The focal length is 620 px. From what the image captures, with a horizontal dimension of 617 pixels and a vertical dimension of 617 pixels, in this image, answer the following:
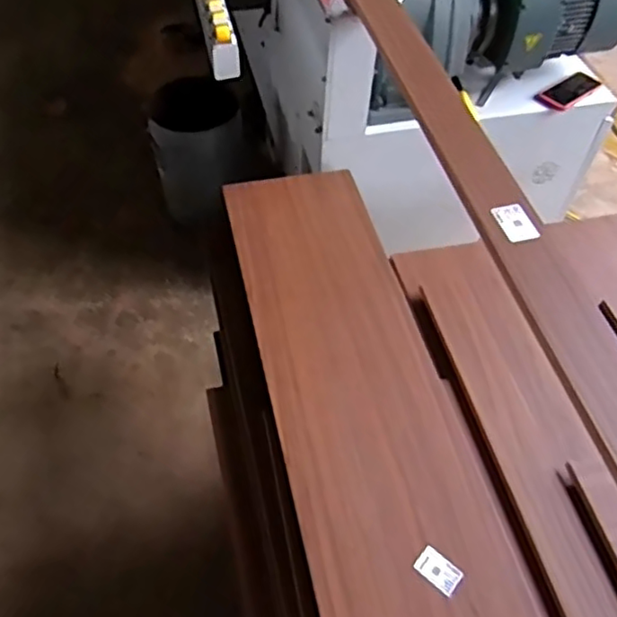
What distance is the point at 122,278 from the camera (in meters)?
2.050

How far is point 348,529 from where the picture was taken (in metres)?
0.952

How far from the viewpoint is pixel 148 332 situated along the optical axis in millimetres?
1797

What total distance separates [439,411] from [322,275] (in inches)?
14.42

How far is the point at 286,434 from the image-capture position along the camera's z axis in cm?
104.2

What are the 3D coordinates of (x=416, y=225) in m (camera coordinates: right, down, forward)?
(0.257, -0.198, 1.503)

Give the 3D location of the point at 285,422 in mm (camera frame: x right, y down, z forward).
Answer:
(-40, 193, 1053)

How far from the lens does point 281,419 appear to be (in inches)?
41.65

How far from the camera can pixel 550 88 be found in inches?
61.76

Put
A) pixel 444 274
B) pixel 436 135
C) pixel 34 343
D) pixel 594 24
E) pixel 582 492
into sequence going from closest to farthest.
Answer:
1. pixel 436 135
2. pixel 582 492
3. pixel 444 274
4. pixel 594 24
5. pixel 34 343

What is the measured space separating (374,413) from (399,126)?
719mm

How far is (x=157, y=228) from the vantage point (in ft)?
6.739

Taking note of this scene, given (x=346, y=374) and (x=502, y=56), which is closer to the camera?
(x=346, y=374)

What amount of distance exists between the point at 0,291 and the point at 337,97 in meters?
1.209

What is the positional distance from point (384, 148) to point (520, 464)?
76.9cm

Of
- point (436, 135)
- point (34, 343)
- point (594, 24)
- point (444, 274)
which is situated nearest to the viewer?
point (436, 135)

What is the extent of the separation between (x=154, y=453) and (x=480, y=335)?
855 millimetres

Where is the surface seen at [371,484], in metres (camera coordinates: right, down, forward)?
(0.098, 0.276, 0.989)

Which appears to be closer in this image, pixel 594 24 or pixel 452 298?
pixel 452 298

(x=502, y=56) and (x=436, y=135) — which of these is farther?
(x=502, y=56)

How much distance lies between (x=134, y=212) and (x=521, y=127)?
1286 mm

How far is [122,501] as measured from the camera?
148.7cm

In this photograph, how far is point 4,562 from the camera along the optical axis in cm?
141.2
